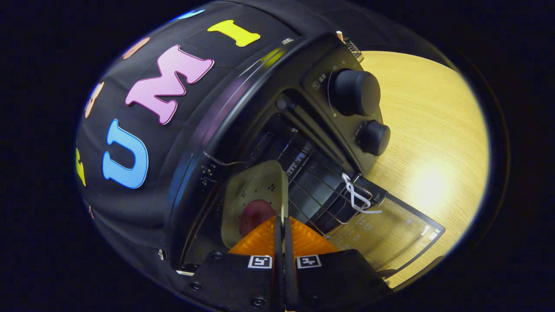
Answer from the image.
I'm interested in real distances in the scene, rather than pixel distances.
Tell me the distance between point column 393, row 105 and point column 363, row 140. -> 18.0 cm
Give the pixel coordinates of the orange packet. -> No orange packet in view, so I can't say.
Locate a black toaster oven and estimate the distance from the camera (centimetres). -> column 260, row 99, 6.1 cm
